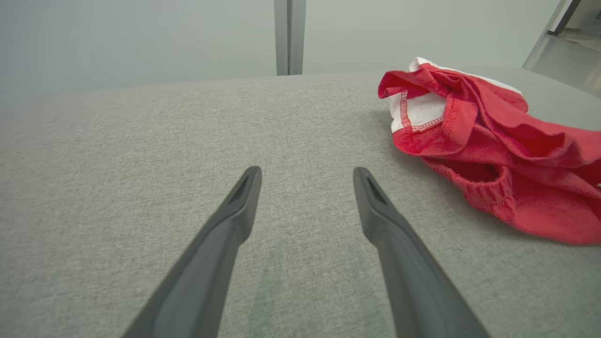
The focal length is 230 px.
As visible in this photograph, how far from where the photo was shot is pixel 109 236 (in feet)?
0.452

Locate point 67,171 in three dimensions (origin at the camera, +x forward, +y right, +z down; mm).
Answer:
(175, -188, 8)

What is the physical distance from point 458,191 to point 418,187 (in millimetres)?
32

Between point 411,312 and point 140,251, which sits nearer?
point 411,312

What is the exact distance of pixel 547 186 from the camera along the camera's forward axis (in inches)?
5.62

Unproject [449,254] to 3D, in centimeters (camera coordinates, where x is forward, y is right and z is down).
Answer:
(14.2, 9.4, 5.8)

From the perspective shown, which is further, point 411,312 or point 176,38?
point 176,38

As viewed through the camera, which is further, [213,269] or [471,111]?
[471,111]

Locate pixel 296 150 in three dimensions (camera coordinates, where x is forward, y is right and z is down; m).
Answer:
(0.203, -0.003, -0.010)

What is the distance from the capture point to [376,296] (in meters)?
0.123

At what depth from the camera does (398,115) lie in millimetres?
200

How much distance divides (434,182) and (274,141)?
0.139m

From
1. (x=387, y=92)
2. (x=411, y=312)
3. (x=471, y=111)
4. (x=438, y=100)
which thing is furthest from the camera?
(x=387, y=92)

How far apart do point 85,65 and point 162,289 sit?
679 millimetres

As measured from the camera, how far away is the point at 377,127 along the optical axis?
236mm

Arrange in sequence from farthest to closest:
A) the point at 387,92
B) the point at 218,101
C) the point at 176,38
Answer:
1. the point at 176,38
2. the point at 218,101
3. the point at 387,92

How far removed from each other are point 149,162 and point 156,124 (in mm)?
60

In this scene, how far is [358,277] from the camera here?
0.425ft

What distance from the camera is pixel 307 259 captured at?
0.442ft

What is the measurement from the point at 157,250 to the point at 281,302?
0.079m

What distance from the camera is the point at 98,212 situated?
0.149m

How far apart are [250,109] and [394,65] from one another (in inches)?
25.11

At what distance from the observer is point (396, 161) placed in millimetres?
198
